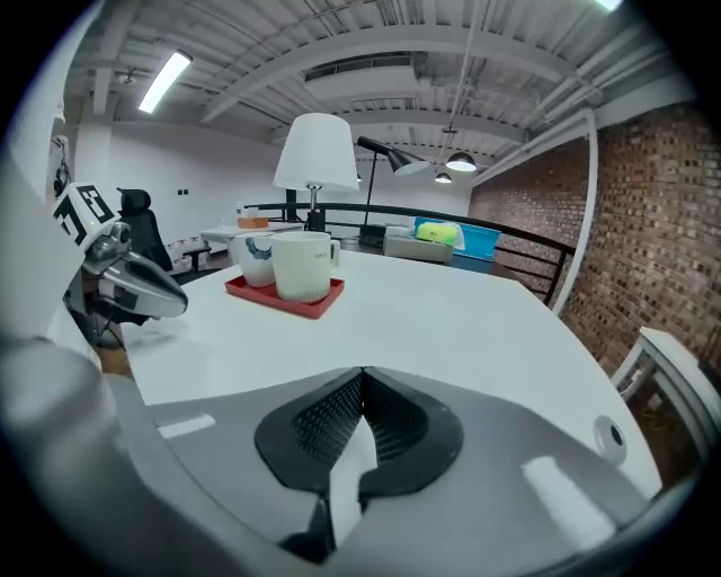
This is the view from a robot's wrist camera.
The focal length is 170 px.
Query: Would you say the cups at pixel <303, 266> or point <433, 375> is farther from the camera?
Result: The cups at pixel <303, 266> sits farther back.
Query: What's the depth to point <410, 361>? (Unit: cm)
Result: It's roughly 16.8 centimeters from the lens.
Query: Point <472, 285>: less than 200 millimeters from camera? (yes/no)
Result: No
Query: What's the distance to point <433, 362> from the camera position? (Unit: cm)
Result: I'd say 16.7 centimeters.
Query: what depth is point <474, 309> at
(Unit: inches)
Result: 11.0 inches, roughly.
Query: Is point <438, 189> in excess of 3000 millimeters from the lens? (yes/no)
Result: Yes
